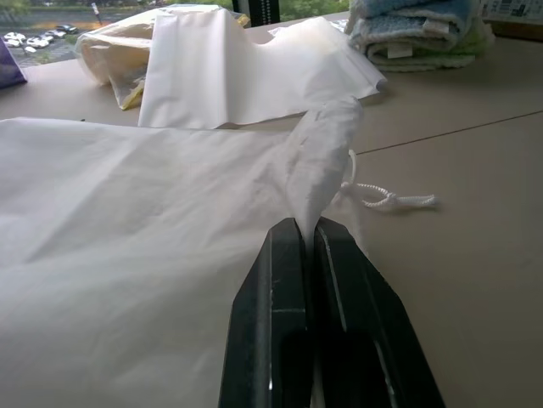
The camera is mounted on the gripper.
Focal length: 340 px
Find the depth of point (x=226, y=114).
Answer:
27.6 centimetres
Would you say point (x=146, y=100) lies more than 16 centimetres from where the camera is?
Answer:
yes
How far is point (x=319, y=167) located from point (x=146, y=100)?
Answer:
23.9 centimetres
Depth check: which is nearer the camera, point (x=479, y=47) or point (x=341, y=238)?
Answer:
point (x=341, y=238)
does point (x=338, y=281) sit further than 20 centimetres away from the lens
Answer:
no
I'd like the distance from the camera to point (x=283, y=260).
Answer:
7.1 centimetres
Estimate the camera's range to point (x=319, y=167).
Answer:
9.9 centimetres
